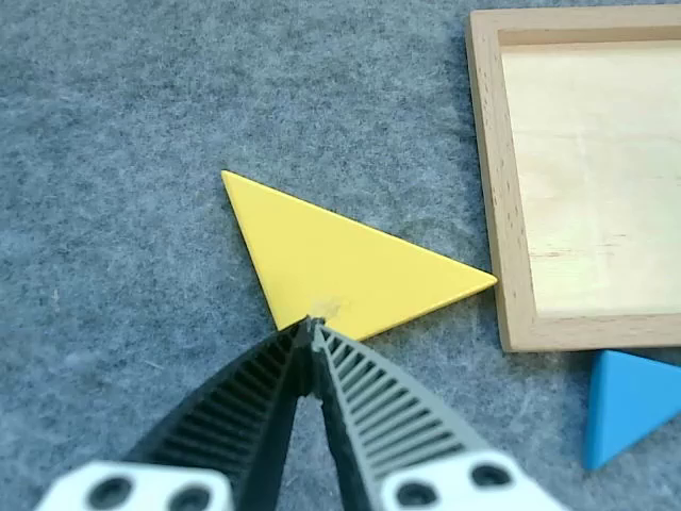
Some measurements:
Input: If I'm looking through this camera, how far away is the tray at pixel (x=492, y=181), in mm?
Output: 154 mm.
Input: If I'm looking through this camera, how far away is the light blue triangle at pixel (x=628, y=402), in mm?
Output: 135 mm.
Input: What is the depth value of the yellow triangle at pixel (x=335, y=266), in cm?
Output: 14.5 cm.
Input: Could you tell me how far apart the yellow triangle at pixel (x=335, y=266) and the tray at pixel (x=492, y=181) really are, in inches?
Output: 2.3 in.
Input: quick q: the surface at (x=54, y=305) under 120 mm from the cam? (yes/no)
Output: No.
